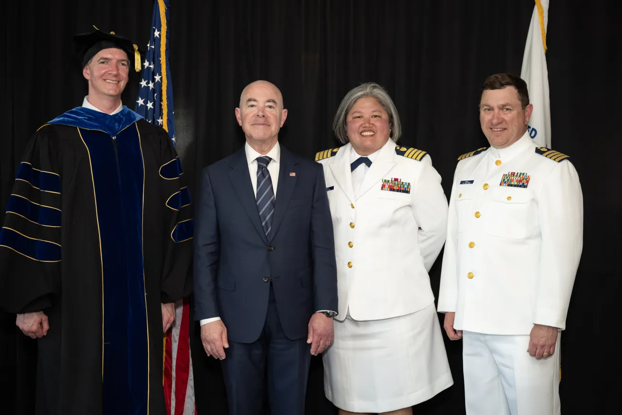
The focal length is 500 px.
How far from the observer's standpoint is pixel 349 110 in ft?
9.31

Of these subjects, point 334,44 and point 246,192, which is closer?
point 246,192

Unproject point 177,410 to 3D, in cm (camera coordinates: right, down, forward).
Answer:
(-82, 124, 303)

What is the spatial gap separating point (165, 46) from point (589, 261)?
3.20 meters

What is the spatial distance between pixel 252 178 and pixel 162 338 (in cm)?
96

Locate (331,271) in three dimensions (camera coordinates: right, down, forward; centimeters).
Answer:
(10, 32, 246)

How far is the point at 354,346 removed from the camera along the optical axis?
8.66 ft

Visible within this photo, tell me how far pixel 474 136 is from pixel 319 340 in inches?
75.0

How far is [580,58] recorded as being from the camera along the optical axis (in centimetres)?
344

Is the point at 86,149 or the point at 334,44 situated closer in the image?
the point at 86,149

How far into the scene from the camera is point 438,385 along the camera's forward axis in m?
2.69

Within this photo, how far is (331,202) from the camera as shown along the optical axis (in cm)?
273

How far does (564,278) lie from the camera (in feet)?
7.47

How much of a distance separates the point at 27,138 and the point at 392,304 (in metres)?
2.60

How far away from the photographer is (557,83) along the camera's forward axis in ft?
11.3

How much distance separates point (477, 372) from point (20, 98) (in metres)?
3.28

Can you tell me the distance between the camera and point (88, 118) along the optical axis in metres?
2.52

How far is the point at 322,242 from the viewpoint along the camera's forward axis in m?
2.46

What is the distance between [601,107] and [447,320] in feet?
6.41

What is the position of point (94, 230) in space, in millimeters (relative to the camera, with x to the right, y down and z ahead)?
(-1055, 111, 2420)
